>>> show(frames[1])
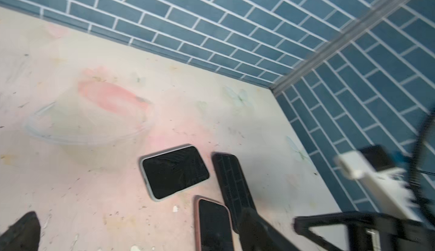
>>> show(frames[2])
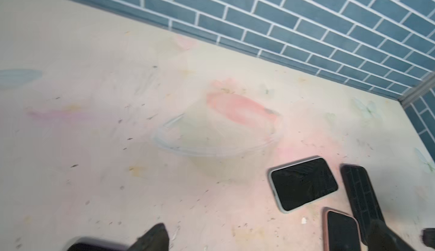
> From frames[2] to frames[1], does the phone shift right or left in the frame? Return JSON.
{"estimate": "left"}
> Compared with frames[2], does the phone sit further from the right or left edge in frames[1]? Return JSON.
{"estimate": "right"}
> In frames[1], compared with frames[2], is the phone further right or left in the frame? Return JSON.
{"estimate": "left"}
